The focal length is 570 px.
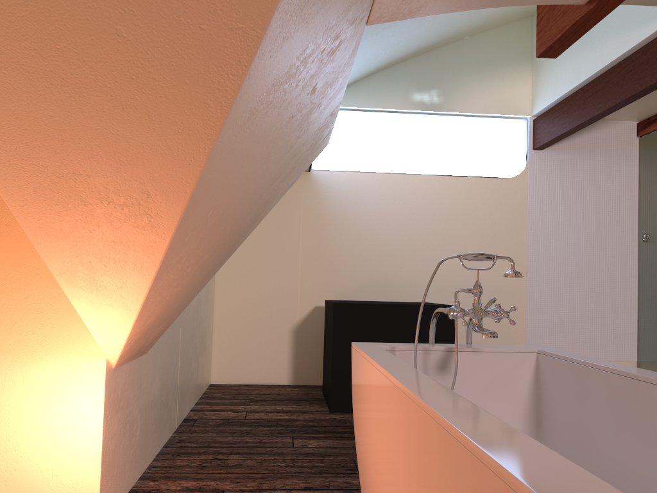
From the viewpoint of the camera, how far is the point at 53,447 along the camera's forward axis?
1984mm

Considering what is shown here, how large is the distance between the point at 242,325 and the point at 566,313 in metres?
2.96

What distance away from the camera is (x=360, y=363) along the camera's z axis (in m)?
2.04

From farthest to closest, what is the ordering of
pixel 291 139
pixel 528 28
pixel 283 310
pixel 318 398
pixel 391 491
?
pixel 528 28 → pixel 283 310 → pixel 318 398 → pixel 291 139 → pixel 391 491

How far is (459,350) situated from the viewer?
2198 millimetres

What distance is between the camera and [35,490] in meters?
1.98

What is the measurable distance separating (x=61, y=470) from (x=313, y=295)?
10.6 feet

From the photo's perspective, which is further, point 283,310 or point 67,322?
point 283,310

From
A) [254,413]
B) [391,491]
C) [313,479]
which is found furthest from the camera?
[254,413]

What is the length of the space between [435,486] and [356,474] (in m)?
1.77

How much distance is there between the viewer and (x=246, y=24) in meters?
0.88

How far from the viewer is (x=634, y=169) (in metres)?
5.36

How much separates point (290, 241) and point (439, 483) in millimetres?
4154

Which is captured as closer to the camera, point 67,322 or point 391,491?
point 391,491

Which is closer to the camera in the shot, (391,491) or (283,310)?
(391,491)

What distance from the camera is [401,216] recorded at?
516 centimetres

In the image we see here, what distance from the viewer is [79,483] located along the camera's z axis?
199 cm

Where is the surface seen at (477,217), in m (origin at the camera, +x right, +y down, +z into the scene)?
(1.37, -0.47, 5.22)

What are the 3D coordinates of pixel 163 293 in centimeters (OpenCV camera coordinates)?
(-52, 8, 180)

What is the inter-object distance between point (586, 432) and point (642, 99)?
400cm

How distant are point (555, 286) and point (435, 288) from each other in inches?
44.3

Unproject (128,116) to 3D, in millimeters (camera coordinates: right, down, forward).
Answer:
(-362, -277, 1030)

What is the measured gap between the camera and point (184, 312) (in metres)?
3.53
